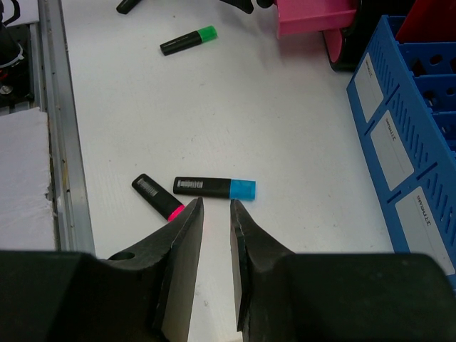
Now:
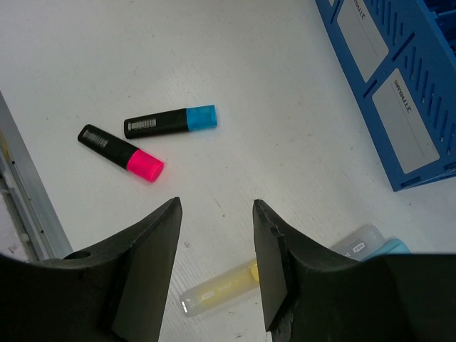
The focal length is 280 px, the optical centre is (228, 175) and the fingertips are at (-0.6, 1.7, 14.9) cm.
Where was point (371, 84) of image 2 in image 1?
[395, 193]
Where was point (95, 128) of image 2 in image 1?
[148, 178]
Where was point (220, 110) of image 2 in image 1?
[260, 186]
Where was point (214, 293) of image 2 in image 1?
out of view
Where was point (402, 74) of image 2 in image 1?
[425, 192]
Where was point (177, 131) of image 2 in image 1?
[219, 197]
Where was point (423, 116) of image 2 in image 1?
[441, 232]
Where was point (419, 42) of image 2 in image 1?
[440, 170]
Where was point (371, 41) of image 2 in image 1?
[399, 159]
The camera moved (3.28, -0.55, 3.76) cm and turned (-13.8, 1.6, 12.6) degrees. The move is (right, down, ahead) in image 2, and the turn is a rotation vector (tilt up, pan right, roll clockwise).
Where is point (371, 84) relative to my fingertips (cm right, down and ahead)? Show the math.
Same point in image 1: (395, 193)
Lens distortion: small, but there's too little parallax to triangulate reliably
Estimated depth ≈ 28.4 cm
Right of the camera ≈ 14.7 cm
Down from the camera ≈ -9.3 cm
Offset = (right, down, depth) − fingertips = (14.7, -9.3, 28.4) − (-0.6, 1.7, 14.9) = (15.3, -11.0, 13.5) cm
Between the fingers? no
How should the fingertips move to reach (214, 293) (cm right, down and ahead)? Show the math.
Same point in image 1: out of view, so can't triangulate
Estimated depth ≈ 26.7 cm
Right of the camera ≈ -1.4 cm
Down from the camera ≈ 11.4 cm
Offset = (right, down, depth) − fingertips = (-1.4, 11.4, 26.7) − (-0.6, 1.7, 14.9) = (-0.8, 9.7, 11.8) cm
Between the fingers? no
